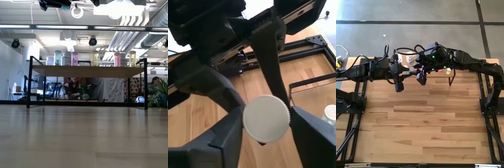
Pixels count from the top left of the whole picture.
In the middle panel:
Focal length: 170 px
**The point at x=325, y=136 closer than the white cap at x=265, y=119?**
Yes.

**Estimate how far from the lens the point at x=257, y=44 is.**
Approximately 13.2 centimetres.

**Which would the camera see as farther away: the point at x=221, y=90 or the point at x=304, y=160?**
The point at x=221, y=90.

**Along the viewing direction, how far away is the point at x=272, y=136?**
Approximately 9.8 centimetres.

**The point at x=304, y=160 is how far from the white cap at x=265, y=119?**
Approximately 3.0 centimetres.

